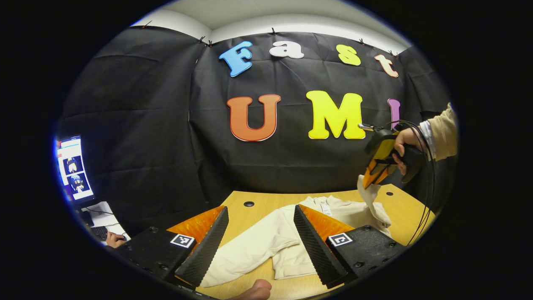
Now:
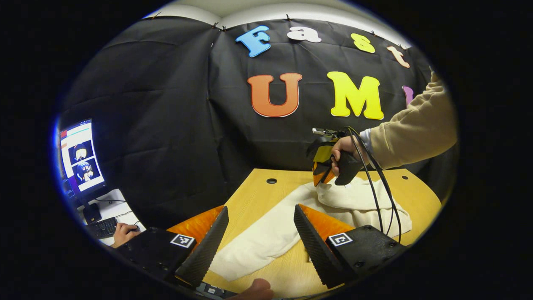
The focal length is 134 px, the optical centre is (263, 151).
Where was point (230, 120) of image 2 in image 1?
[209, 143]
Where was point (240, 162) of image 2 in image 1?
[220, 184]
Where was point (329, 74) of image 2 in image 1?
[308, 94]
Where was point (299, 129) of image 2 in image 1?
[276, 153]
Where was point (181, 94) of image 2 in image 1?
[163, 115]
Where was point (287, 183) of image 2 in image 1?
[265, 206]
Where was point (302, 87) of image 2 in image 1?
[280, 110]
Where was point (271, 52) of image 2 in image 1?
[252, 71]
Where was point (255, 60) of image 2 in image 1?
[235, 80]
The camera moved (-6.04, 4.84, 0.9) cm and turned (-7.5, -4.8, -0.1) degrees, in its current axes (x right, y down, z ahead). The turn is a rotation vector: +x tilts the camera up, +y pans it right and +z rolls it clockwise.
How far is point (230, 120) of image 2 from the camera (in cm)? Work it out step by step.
Match in image 1: (209, 143)
Lens distortion: too large to triangulate
Estimated depth ≈ 72.6 cm
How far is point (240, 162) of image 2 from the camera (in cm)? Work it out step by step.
Match in image 1: (220, 184)
Lens distortion: too large to triangulate
Estimated depth ≈ 82.6 cm
